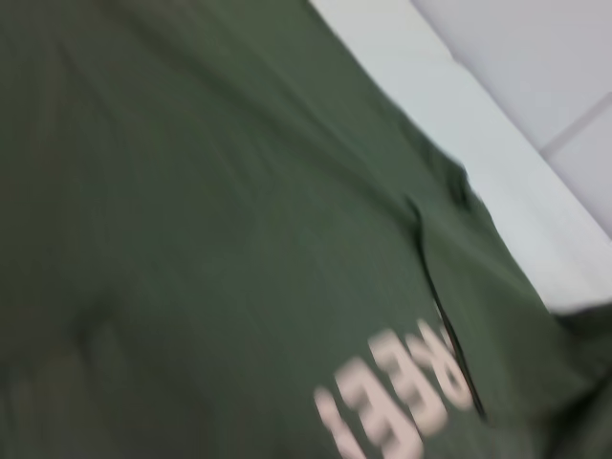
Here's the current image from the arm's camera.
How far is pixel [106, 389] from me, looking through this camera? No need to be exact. approximately 0.23m
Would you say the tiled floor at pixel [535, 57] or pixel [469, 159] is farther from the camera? the tiled floor at pixel [535, 57]
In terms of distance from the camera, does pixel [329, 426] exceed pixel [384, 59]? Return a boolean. false
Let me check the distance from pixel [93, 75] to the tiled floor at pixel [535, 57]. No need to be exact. approximately 0.67m
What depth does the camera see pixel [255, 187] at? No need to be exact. approximately 0.37m
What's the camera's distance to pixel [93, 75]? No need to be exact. approximately 0.33m
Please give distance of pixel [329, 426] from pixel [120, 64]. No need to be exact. approximately 0.24m
